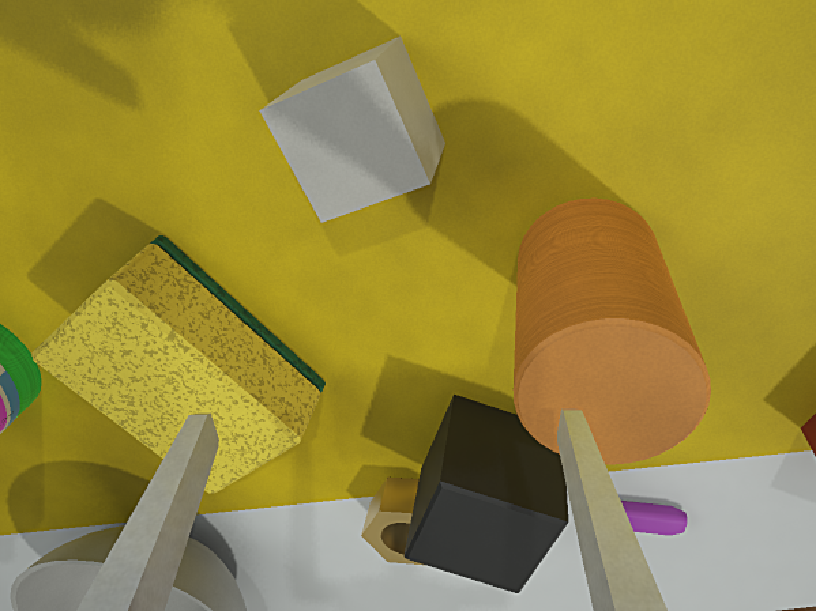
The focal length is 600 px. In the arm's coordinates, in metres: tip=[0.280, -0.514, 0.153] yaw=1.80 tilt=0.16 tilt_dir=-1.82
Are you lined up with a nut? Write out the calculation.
Nut: pixel (390, 510)
Where the gripper would land: (442, 228)
Offset right in the image ~ -0.022 m
Offset up in the image ~ -0.137 m
Image right, in the arm's axes = (cos(yaw), sin(yaw)) = (cos(1.80), sin(1.80)) = (-0.227, 0.974)
Image up, in the arm's axes = (-sin(yaw), cos(yaw)) = (-0.974, -0.227)
Move = offset right * image right + offset up * image up = -0.022 * (-0.227, 0.974) + (-0.137) * (-0.974, -0.227) = (0.138, 0.010) m
Target = tip + move = (0.280, -0.514) + (0.138, 0.010) = (0.418, -0.504) m
Length of the move = sqrt(0.138**2 + 0.010**2) = 0.138 m
Lined up (within 0.02 m)? 0.138 >= 0.02, so no
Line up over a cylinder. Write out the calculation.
Cylinder: pixel (604, 334)
Where the gripper would land: (442, 228)
Offset right in the image ~ 0.049 m
Offset up in the image ~ 0.012 m, after correcting for the viewing angle (in raw pixels, the point is below the landing spot)
Image right, in the arm's axes = (cos(yaw), sin(yaw)) = (cos(1.80), sin(1.80)) = (-0.227, 0.974)
Image up, in the arm's axes = (-sin(yaw), cos(yaw)) = (-0.974, -0.227)
Move = offset right * image right + offset up * image up = 0.049 * (-0.227, 0.974) + 0.012 * (-0.974, -0.227) = (-0.023, 0.045) m
Target = tip + move = (0.280, -0.514) + (-0.023, 0.045) = (0.257, -0.469) m
Length of the move = sqrt((-0.023)**2 + 0.045**2) = 0.051 m
Already lined up (within 0.02 m)? 0.051 >= 0.02, so no
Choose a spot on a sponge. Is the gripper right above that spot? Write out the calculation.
Sponge: pixel (183, 364)
Where the gripper would land: (442, 228)
Offset right in the image ~ -0.092 m
Offset up in the image ~ -0.043 m
Image right, in the arm's axes = (cos(yaw), sin(yaw)) = (cos(1.80), sin(1.80)) = (-0.227, 0.974)
Image up, in the arm's axes = (-sin(yaw), cos(yaw)) = (-0.974, -0.227)
Move = offset right * image right + offset up * image up = -0.092 * (-0.227, 0.974) + (-0.043) * (-0.974, -0.227) = (0.063, -0.080) m
Target = tip + move = (0.280, -0.514) + (0.063, -0.080) = (0.343, -0.594) m
Length of the move = sqrt(0.063**2 + (-0.080)**2) = 0.102 m
Lined up (within 0.02 m)? 0.102 >= 0.02, so no
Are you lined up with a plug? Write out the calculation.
Plug: pixel (655, 519)
Where the gripper would land: (442, 228)
Offset right in the image ~ 0.100 m
Offset up in the image ~ -0.137 m
Image right, in the arm's axes = (cos(yaw), sin(yaw)) = (cos(1.80), sin(1.80)) = (-0.227, 0.974)
Image up, in the arm's axes = (-sin(yaw), cos(yaw)) = (-0.974, -0.227)
Move = offset right * image right + offset up * image up = 0.100 * (-0.227, 0.974) + (-0.137) * (-0.974, -0.227) = (0.111, 0.128) m
Target = tip + move = (0.280, -0.514) + (0.111, 0.128) = (0.391, -0.386) m
Length of the move = sqrt(0.111**2 + 0.128**2) = 0.169 m
Lined up (within 0.02 m)? 0.169 >= 0.02, so no
